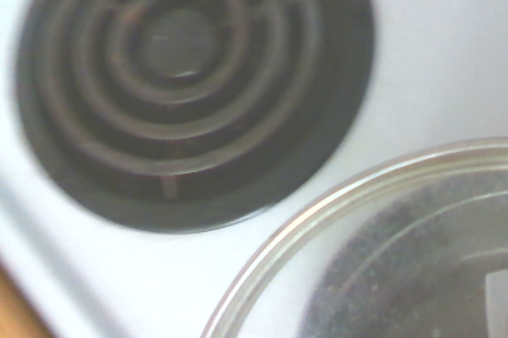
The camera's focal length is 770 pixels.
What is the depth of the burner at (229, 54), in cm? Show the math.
Real span: about 17.6 cm
Edge pixels: (21, 54), (372, 54)
Span in the image = 372 - 21 = 351 px
Depth = focal length * real span / span in the image = 770 * 17.6 / 351 = 38.6 cm
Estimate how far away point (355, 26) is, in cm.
37.7
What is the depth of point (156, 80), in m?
0.378
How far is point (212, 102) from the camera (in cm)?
37.2
